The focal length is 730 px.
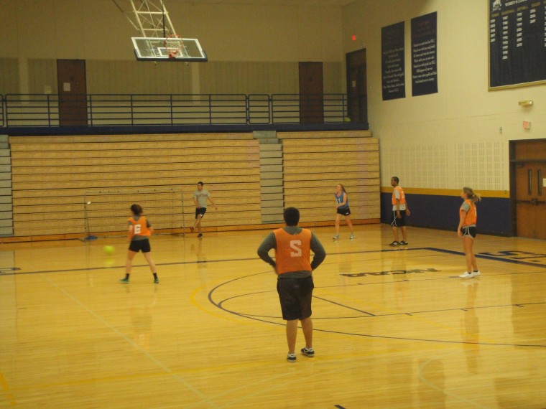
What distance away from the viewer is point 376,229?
25078 millimetres

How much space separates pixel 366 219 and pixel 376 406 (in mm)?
20766

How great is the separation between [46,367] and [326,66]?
22890 millimetres

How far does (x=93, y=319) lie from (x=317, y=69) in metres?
20.2

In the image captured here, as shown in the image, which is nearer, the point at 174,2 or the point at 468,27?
the point at 468,27

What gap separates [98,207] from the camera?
24.7m

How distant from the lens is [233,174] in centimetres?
2606

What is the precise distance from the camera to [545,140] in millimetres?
19547

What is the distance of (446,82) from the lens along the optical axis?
23.3 metres

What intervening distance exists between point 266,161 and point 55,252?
8.95 meters

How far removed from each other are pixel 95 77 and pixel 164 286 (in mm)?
15233

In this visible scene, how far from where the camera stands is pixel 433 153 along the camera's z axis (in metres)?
24.3

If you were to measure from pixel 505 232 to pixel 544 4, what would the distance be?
6.47 meters

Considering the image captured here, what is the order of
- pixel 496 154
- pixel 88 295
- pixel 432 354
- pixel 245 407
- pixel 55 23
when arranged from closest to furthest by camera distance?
pixel 245 407, pixel 432 354, pixel 88 295, pixel 496 154, pixel 55 23

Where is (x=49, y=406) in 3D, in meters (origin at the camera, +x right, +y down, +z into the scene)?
(-2.11, 1.91, 6.86)

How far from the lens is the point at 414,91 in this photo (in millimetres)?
24875

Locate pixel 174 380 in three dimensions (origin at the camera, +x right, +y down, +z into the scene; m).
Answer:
(-1.04, 1.86, 7.67)

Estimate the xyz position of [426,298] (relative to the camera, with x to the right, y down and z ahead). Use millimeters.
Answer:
(2549, 1570, 12062)

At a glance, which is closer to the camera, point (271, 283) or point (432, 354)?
point (432, 354)

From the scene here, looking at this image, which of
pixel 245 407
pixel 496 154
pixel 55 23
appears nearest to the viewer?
pixel 245 407

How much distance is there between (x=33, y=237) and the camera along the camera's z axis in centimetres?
2409

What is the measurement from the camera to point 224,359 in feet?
27.8
